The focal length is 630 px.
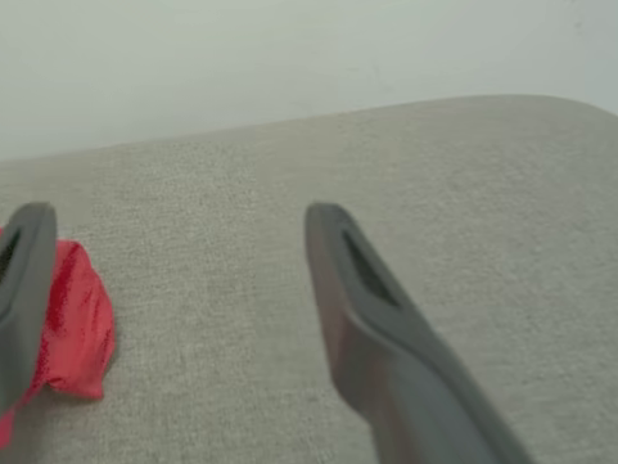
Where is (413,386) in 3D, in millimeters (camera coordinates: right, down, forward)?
(12, 18, 80)

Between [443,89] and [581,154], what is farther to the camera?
[443,89]

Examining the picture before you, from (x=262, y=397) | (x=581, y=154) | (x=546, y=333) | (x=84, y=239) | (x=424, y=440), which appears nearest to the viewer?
(x=424, y=440)

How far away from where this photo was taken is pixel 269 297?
28.7cm

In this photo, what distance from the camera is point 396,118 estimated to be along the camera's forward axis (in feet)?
1.52

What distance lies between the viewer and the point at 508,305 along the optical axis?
294 mm

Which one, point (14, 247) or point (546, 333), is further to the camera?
point (546, 333)

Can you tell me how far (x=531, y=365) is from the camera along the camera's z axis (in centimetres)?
26.6

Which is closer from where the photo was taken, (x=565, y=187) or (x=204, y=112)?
(x=565, y=187)

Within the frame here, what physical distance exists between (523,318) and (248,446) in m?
0.13

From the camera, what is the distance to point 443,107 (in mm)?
480

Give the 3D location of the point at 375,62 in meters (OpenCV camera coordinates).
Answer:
(0.064, -0.167, 0.633)

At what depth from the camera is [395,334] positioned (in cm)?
8.6

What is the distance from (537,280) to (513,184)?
8.4 centimetres

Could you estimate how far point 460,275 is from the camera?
0.31 m

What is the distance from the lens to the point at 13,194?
36.8cm

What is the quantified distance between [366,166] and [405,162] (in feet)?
0.07

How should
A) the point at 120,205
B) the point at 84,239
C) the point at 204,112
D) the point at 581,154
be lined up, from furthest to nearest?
the point at 204,112, the point at 581,154, the point at 120,205, the point at 84,239

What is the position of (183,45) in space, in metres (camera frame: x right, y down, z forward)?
(-0.116, -0.175, 0.572)

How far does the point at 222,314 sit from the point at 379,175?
0.489 feet

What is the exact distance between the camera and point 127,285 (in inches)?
11.40

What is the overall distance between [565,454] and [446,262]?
102mm

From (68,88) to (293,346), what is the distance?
0.41 metres
